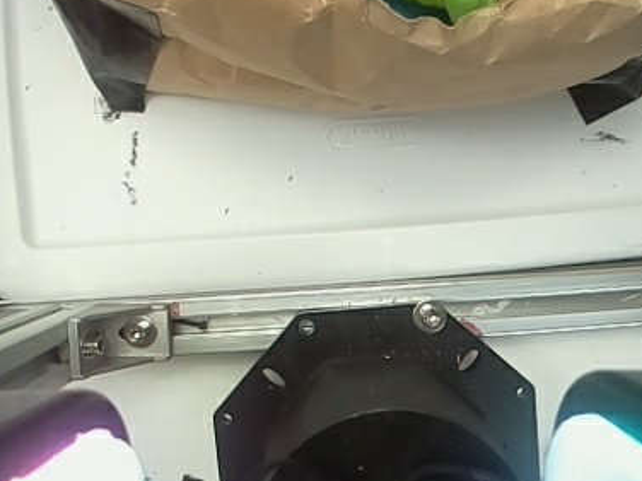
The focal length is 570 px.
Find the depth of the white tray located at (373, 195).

about 11.4 in

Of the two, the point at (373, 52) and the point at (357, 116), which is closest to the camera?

the point at (373, 52)

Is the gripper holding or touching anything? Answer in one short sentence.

The gripper does not appear to be holding or touching anything.

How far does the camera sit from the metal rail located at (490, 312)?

about 11.3 in

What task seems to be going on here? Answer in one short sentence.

The robot may be about to pick something out of a brown paper bag, but the photo doesn't make the task certain.

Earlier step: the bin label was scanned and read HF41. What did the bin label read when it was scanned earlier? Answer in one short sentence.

The bin label read HF41.

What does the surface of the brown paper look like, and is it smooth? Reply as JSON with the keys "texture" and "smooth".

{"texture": "creased and wrinkled", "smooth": false}

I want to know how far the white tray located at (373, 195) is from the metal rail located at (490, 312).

about 3.3 in

